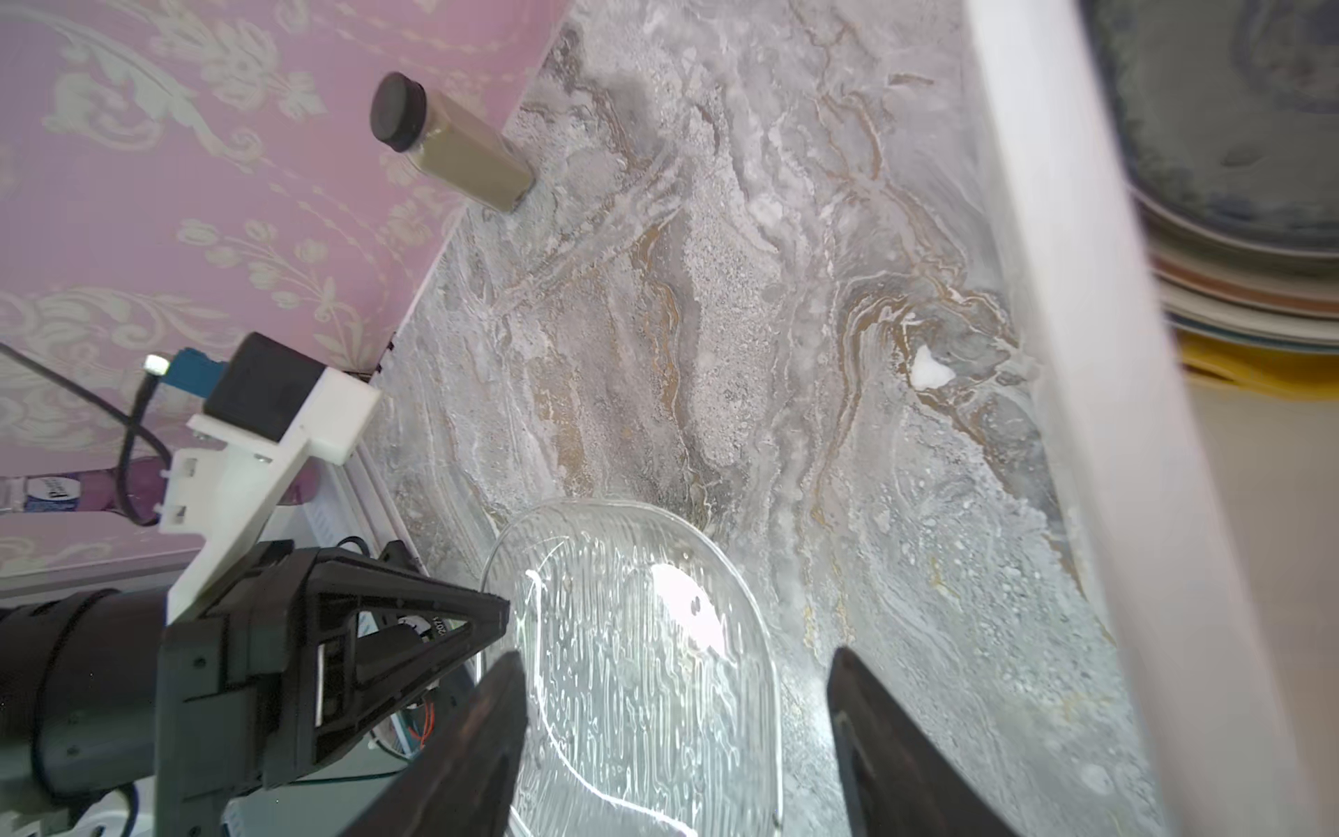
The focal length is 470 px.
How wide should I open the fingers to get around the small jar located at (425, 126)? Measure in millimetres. 51 mm
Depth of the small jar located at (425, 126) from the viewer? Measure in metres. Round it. 0.31 m
